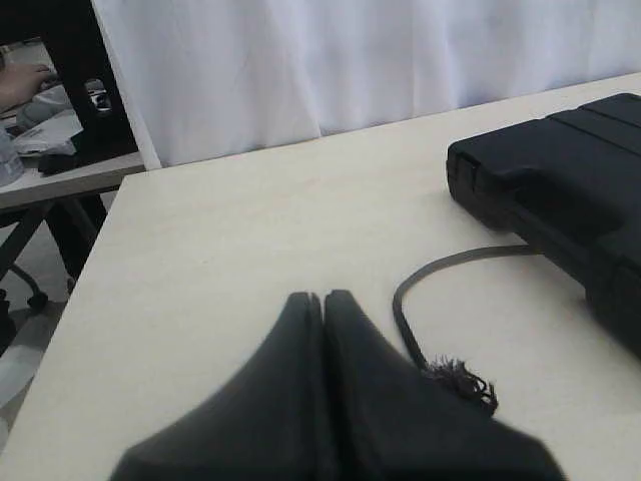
Work out how much farther the spot at pixel (352, 45) lies from the camera than the spot at pixel (81, 331) does. (Unit: millimeters)
=> 198 mm.
Camera-to-spot at pixel (473, 369) range, in millimeters?
=> Its depth is about 328 mm.
How much distance separates the camera from the spot at pixel (411, 176), in millimeters?
=> Close to 555 mm.
When you look at this picture and think about how far things are from the camera, which would you say is nearer, the spot at pixel (600, 217) or the spot at pixel (164, 294)?
=> The spot at pixel (600, 217) is closest.
I'm wondering how far the spot at pixel (81, 331) is from the spot at pixel (24, 146). (Unit: millimeters)
=> The distance is about 468 mm.
If I'm looking through this camera, how far away is the spot at pixel (24, 146), in millimeters?
=> I'd say 764 mm.
how far away is the spot at pixel (352, 45) from the spot at pixel (164, 294)
(Unit: millimeters)
=> 380 mm
